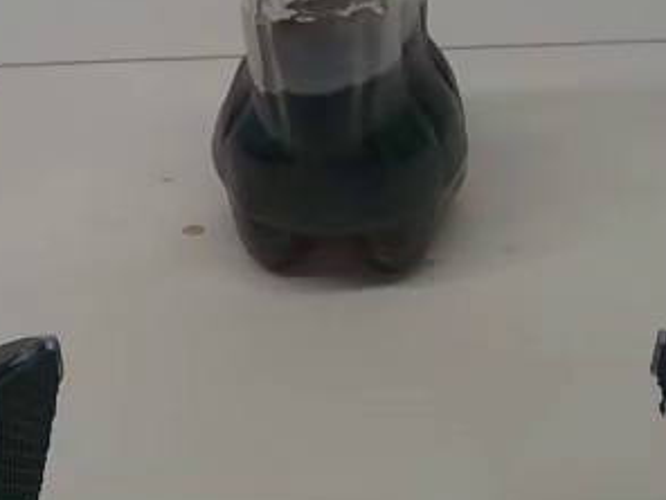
Distance of the point at x=453, y=244 relative to the point at x=167, y=266? Use millimeters. Use a full sentence.
The direct distance between the point at x=167, y=266 and the point at x=453, y=244 works out to 62 millimetres.
How far are the point at x=300, y=273 and the point at x=525, y=226 from each other? Use millimeters. Use a full sentence.
The vector from the point at x=300, y=273 to the point at x=525, y=226 has a length of 51 millimetres.
depth of the point at x=525, y=226
Use millimeters. Use a full sentence.
The point at x=525, y=226 sits 199 millimetres from the camera.
